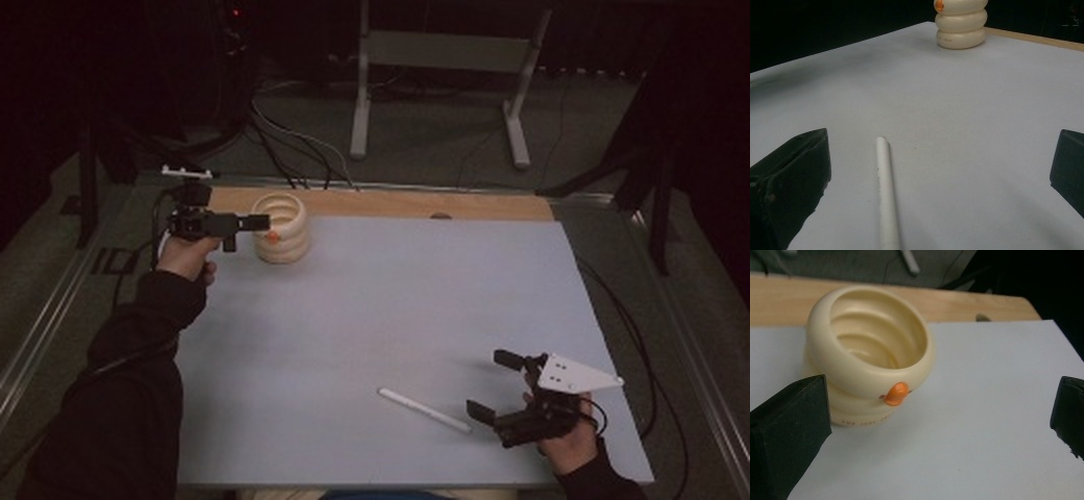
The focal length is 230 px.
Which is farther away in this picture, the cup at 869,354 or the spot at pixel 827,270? spot at pixel 827,270
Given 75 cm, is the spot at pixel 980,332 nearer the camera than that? Yes.
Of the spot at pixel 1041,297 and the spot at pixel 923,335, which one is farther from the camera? spot at pixel 1041,297
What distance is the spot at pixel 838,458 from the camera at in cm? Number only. 20.8
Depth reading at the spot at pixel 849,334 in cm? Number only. 20.4
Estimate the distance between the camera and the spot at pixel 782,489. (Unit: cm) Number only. 6.5
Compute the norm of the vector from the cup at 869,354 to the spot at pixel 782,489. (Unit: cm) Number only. 16.2
